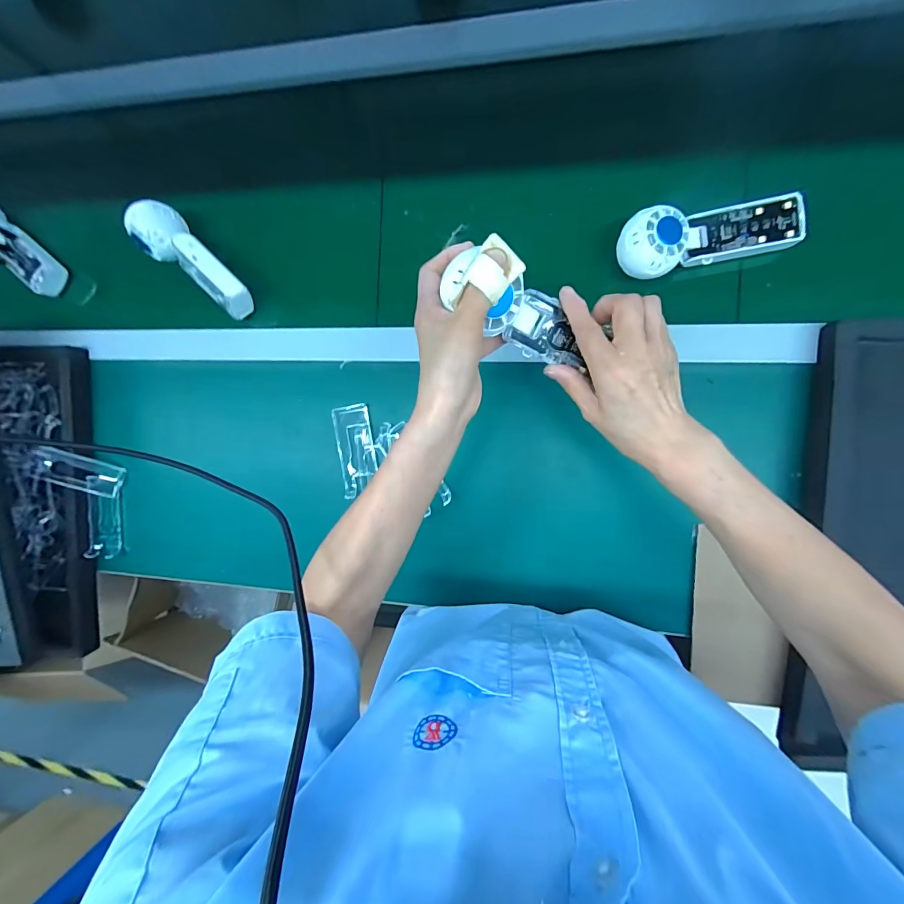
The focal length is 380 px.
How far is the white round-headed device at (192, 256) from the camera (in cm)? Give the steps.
Edges: (131, 202), (247, 318)
Real span ≈ 19.5 cm
Apparent span = √((247 - 131)² + (318 - 202)²) = 164 px
Distance from the camera = focal length · real span / apparent span = 380 · 19.5 / 164 = 45.2 cm
